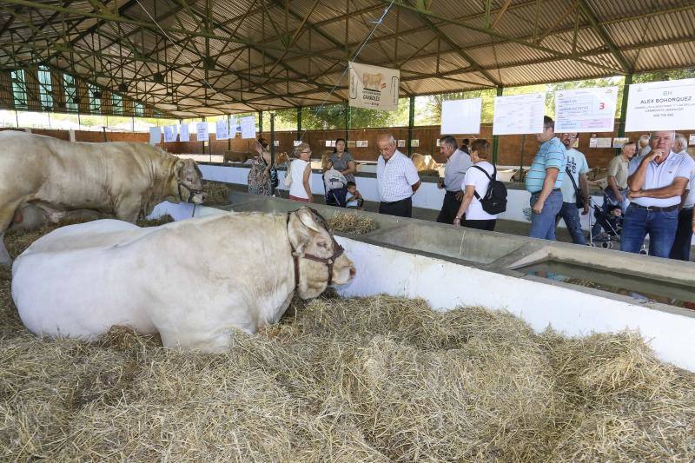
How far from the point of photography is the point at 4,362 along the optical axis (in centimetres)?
232

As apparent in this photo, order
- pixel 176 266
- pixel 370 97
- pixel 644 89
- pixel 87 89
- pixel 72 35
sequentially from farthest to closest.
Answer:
1. pixel 87 89
2. pixel 72 35
3. pixel 370 97
4. pixel 644 89
5. pixel 176 266

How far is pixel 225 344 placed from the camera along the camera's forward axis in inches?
100

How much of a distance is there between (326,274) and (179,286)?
0.95m

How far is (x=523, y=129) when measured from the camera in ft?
17.7

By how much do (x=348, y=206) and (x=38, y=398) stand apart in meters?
5.66

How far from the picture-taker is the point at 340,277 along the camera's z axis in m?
3.11

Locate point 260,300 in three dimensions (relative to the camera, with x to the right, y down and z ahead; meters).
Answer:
(-0.55, 0.44, 2.85)

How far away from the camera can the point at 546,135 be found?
4.76 m

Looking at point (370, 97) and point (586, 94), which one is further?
point (370, 97)

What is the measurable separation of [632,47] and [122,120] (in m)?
32.7

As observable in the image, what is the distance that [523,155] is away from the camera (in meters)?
15.7

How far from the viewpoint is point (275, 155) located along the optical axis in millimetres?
24250

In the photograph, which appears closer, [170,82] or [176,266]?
[176,266]

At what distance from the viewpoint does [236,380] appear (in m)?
2.11

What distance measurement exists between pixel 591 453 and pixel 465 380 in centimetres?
60

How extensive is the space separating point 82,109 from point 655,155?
3259 centimetres

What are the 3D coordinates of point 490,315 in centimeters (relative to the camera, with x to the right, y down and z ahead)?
(96, 57, 302)

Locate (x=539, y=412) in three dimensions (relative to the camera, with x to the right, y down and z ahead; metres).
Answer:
(0.91, 0.86, 2.15)

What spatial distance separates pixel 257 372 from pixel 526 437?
1.27 meters

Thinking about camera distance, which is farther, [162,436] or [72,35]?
[72,35]

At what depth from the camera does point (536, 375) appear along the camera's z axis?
91.2 inches

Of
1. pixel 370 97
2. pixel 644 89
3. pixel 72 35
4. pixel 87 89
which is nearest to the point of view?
pixel 644 89
